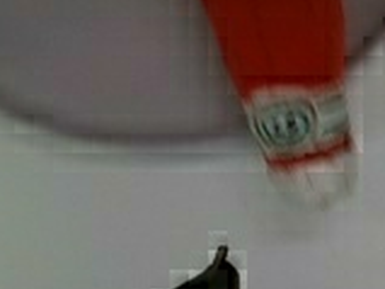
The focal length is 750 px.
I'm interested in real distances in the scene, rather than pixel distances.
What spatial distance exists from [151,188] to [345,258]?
0.08 m

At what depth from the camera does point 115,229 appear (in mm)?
295

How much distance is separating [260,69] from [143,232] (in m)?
0.08

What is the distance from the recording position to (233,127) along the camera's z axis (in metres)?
0.29

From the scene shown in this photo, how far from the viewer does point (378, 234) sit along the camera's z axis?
28.4cm

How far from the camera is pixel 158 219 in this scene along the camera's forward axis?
29.4 cm

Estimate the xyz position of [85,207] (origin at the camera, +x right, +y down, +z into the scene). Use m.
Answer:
(-0.041, 0.025, 0.297)

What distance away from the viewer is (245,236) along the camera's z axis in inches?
11.39

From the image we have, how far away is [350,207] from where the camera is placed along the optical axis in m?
0.29

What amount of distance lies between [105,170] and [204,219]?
0.04 meters

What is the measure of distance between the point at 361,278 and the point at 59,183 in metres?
0.12

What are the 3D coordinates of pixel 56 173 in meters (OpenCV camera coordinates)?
(-0.053, 0.011, 0.301)

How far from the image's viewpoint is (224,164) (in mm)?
296

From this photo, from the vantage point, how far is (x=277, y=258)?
0.941ft

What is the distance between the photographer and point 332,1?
0.871 feet

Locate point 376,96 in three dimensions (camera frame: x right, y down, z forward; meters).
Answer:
(0.074, -0.020, 0.295)

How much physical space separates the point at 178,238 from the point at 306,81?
8.0 cm

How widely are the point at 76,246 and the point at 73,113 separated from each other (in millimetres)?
51
